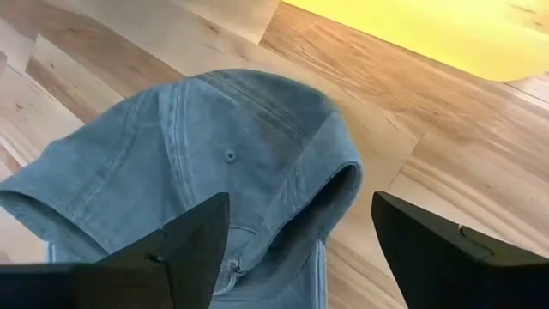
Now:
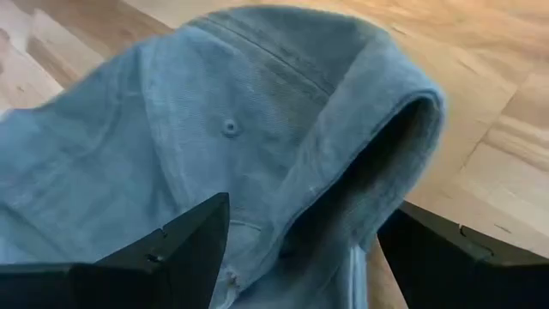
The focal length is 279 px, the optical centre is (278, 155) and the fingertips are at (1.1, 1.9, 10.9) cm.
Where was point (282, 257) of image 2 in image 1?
[270, 251]
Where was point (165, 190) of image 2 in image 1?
[173, 201]
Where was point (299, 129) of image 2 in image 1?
[282, 159]
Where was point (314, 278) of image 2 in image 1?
[293, 263]
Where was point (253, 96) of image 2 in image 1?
[248, 135]
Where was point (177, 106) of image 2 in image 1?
[189, 140]
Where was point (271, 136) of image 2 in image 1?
[261, 163]
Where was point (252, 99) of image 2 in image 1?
[247, 138]
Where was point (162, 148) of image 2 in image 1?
[179, 173]
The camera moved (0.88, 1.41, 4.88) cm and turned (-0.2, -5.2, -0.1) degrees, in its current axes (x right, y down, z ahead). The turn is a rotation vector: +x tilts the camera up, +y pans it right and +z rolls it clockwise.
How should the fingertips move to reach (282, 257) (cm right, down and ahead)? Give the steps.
Same point in image 1: (270, 251)
Lens distortion: small
Without the rotation = (270, 251) rotated by (0.2, 5.2, 0.1) degrees = (295, 250)
Parallax in x = 295 - 282 = 13 px
Pixels from centre = 295 - 278 = 17 px
Depth = (focal length × move right - pixels from centre × move ahead) / parallax = (279 × 0.88 - 17 × 4.88) / 13 = (245.52 - 82.96) / 13 = 162.56 / 13 = 12.5 cm
Right of the camera = (x - centre x) × depth / focal length = (282 - 278) × 12.5 / 279 = 0.2 cm
Down from the camera = (y - centre y) × depth / focal length = (257 - 155) × 12.5 / 279 = 4.6 cm
From the fingertips = (right, down, depth) - fingertips = (0.2, 4.6, 12.5) - (1.1, 1.9, 10.9) = (-0.9, 2.7, 1.6) cm
Would closing now pinch that exact spot? no
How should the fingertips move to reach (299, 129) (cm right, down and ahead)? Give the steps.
Same point in image 1: (282, 159)
Lens distortion: small
Without the rotation = (282, 159) rotated by (0.2, 5.2, 0.1) degrees = (307, 158)
Parallax in y = 158 - 129 = 29 px
Pixels from centre = 158 - 155 = 3 px
Depth = (focal length × move down - pixels from centre × move ahead) / parallax = (279 × 1.41 - 3 × 4.88) / 29 = (393.39 - 14.64) / 29 = 378.75 / 29 = 13.1 cm
Right of the camera = (x - centre x) × depth / focal length = (299 - 278) × 13.1 / 279 = 1.0 cm
Down from the camera = (y - centre y) × depth / focal length = (129 - 155) × 13.1 / 279 = -1.2 cm
From the fingertips = (right, down, depth) - fingertips = (1.0, -1.2, 13.1) - (1.1, 1.9, 10.9) = (-0.1, -3.1, 2.2) cm
Would closing now pinch that exact spot? no
